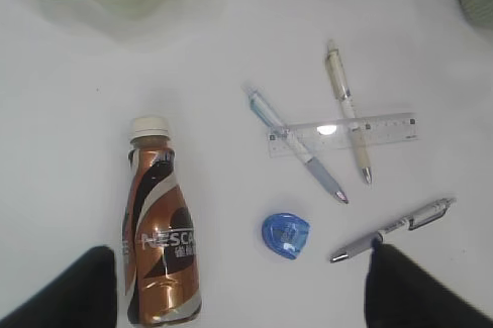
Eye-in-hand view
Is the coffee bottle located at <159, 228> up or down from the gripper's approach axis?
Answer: down
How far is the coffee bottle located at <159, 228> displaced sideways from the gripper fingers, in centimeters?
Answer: 6.0 cm left
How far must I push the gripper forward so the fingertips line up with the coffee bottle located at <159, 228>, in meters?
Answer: 0.229 m
